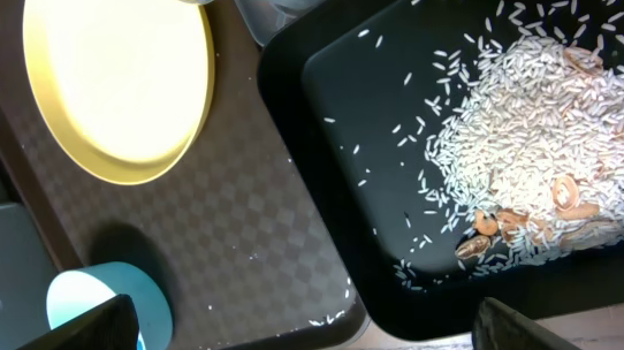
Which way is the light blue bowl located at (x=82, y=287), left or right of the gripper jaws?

Left, I think.

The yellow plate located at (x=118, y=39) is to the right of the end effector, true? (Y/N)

N.

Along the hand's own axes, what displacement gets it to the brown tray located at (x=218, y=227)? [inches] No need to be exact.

Move 3 in to the left, 3 in down and 7 in forward.

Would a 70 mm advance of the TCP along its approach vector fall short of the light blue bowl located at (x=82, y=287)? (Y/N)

Y.

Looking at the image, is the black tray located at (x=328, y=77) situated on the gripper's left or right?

I'd say right.

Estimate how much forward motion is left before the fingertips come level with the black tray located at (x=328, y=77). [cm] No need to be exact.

17 cm along the approach axis.

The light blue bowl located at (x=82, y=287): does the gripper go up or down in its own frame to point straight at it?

You'd move down.

